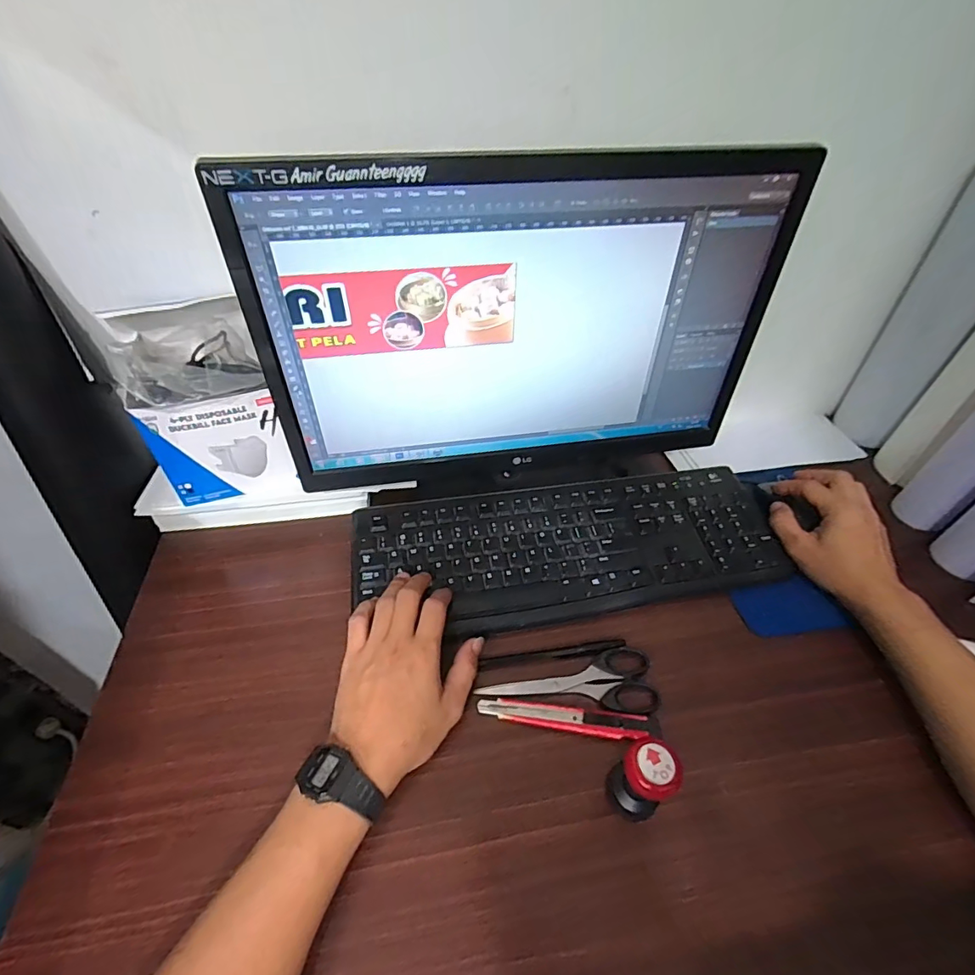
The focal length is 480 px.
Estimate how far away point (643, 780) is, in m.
0.315
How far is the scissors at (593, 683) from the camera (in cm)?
41.1
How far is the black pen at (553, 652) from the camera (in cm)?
43.2
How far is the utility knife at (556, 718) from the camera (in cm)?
38.7
